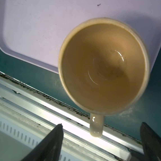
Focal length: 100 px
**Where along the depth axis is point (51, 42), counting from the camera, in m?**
0.199 m

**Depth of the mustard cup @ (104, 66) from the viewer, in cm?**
15.5 cm

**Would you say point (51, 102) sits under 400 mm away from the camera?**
Yes

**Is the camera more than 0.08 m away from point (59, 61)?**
Yes

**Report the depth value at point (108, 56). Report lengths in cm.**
14.8 cm

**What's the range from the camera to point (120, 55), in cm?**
13.9 cm

